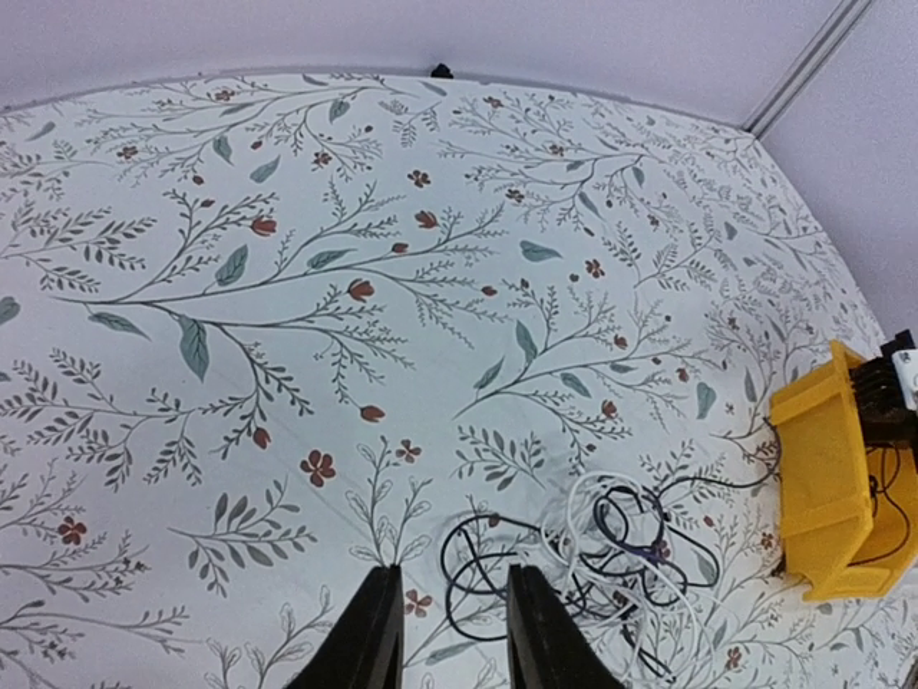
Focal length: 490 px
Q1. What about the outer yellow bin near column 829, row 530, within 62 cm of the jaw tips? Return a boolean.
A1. true

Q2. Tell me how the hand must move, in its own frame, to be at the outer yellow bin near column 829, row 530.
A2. right 24.4 cm; down 12.8 cm; forward 9.9 cm

